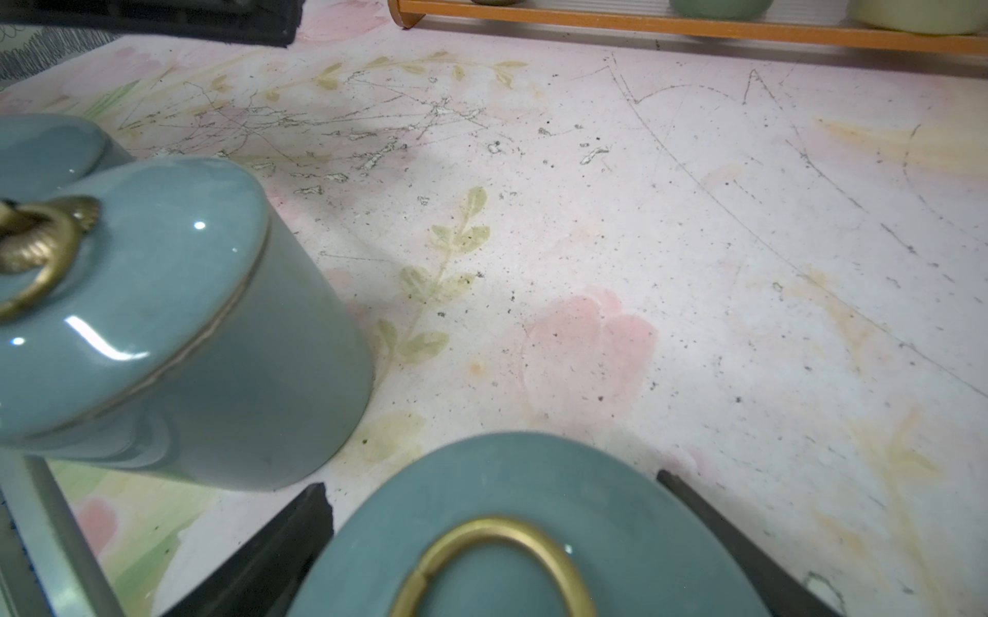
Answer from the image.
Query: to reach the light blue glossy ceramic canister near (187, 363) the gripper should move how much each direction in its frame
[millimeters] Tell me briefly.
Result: Estimate: 66 mm left, 43 mm up and 2 mm back.
